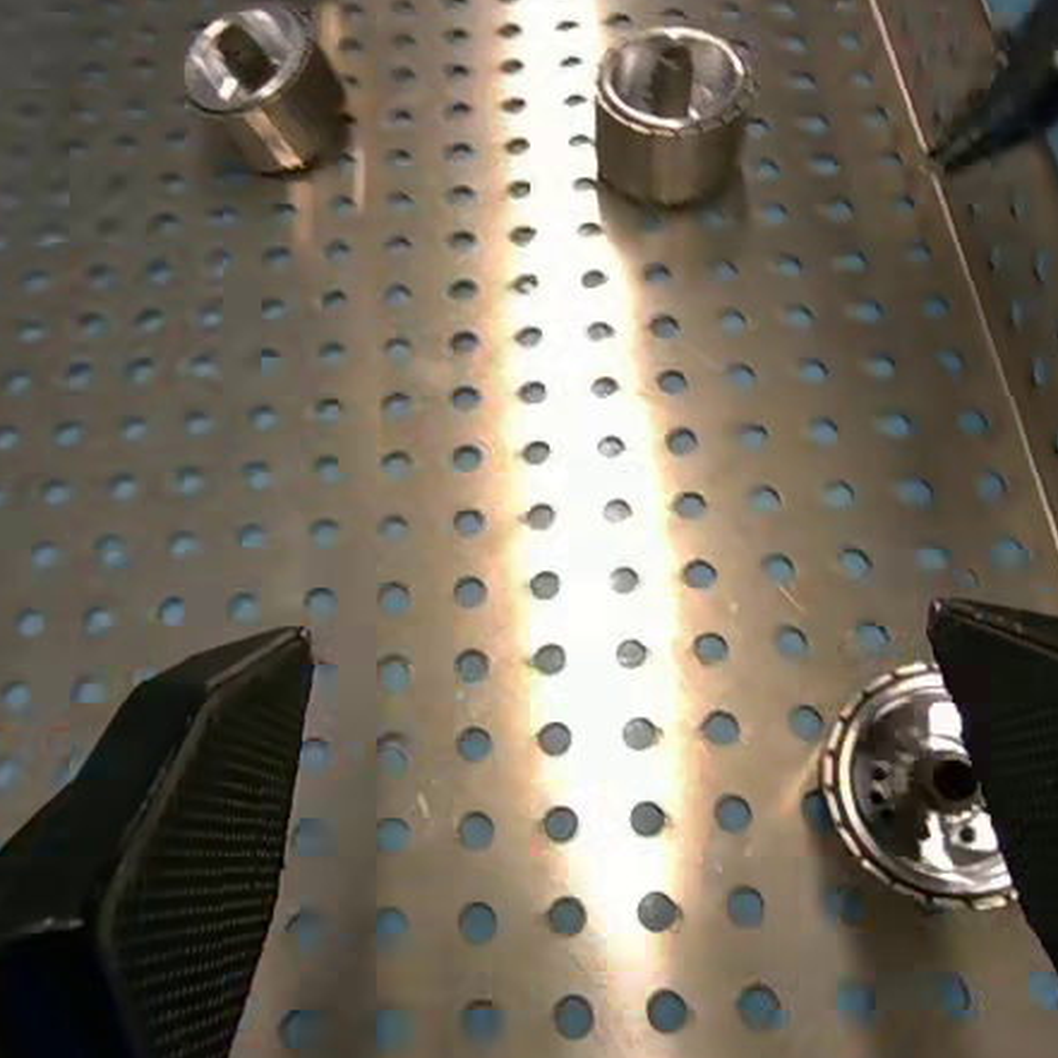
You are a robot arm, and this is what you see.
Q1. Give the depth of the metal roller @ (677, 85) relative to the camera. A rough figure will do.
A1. 22 cm

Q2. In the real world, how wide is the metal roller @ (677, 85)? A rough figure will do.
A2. 3 cm

